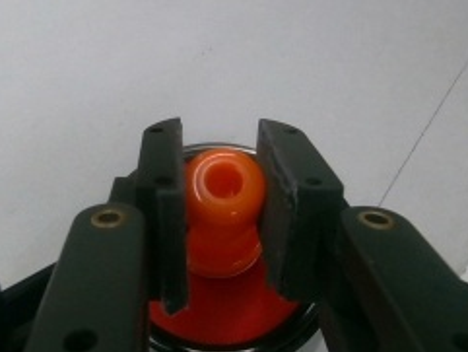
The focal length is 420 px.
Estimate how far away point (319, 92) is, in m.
0.160
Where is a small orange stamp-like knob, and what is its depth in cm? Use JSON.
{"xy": [222, 174], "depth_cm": 9.7}
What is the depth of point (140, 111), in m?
0.157
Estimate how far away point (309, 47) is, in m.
0.172
